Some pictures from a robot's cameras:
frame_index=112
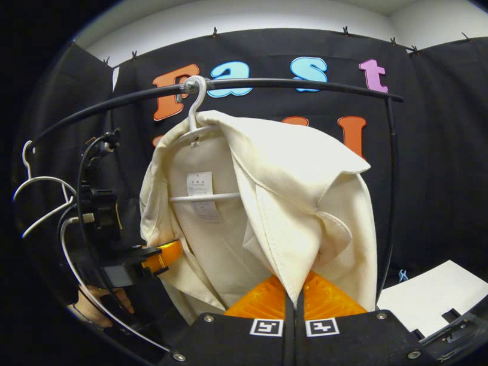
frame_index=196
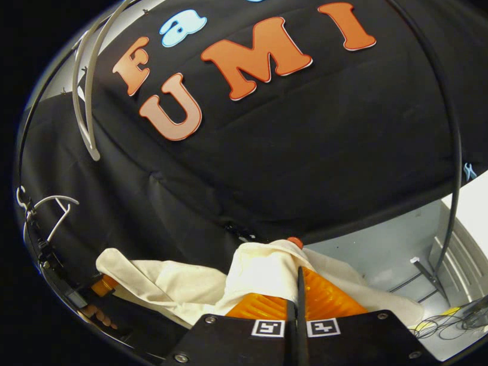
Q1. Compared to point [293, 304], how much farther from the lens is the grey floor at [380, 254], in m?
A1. 0.723 metres

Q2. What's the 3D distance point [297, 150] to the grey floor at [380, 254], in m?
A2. 0.829 metres

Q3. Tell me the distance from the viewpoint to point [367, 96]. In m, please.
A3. 0.600 metres

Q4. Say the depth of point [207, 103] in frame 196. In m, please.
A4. 0.764 metres

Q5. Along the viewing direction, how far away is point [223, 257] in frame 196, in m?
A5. 1.124 metres

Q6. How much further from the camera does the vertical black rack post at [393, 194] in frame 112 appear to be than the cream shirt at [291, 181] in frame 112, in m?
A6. 0.220 metres

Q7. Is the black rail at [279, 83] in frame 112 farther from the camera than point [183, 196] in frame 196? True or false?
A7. false

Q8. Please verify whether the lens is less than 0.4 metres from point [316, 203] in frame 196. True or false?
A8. false

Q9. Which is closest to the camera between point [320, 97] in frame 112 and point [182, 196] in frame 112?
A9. point [182, 196] in frame 112

